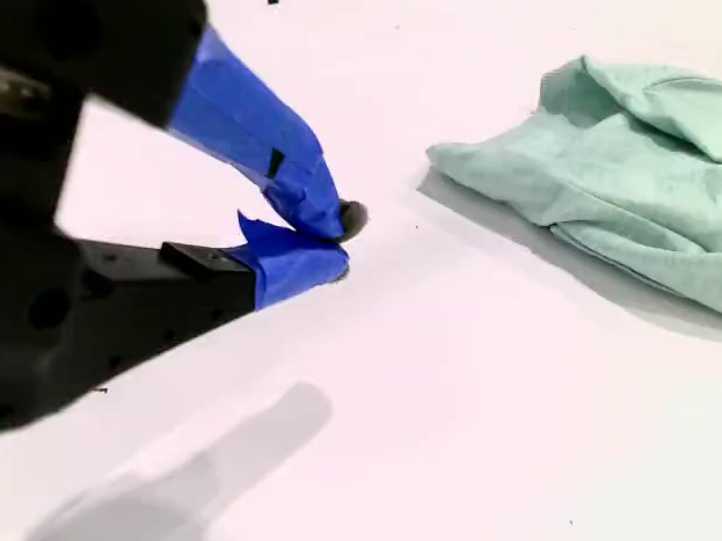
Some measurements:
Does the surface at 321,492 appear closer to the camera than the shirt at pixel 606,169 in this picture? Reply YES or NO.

YES

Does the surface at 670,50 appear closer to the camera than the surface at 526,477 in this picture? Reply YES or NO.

NO

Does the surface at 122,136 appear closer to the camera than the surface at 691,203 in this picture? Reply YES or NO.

NO

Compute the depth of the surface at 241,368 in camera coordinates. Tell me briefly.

The depth of the surface at 241,368 is 5.5 inches.

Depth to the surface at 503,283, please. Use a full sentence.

Judging by eye, the surface at 503,283 is 6.2 inches from the camera.

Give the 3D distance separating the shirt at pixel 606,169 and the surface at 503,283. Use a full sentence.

Between the shirt at pixel 606,169 and the surface at 503,283, the distance is 2.3 inches.

